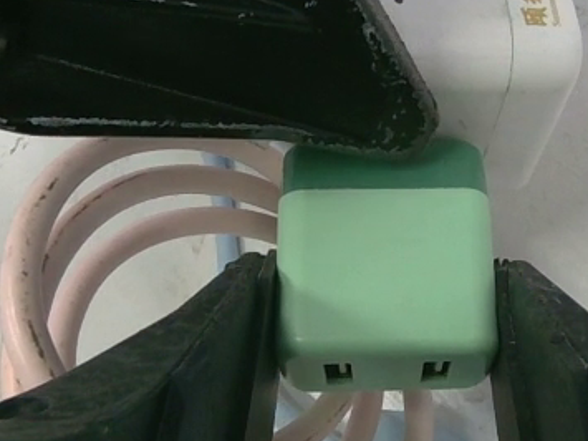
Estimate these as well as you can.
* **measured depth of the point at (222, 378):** 10 centimeters
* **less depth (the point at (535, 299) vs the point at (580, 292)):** The point at (535, 299)
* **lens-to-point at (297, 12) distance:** 11 centimeters
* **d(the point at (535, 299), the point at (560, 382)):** 3 centimeters
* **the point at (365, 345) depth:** 12 centimeters
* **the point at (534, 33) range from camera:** 13 centimeters
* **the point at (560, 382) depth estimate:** 8 centimeters
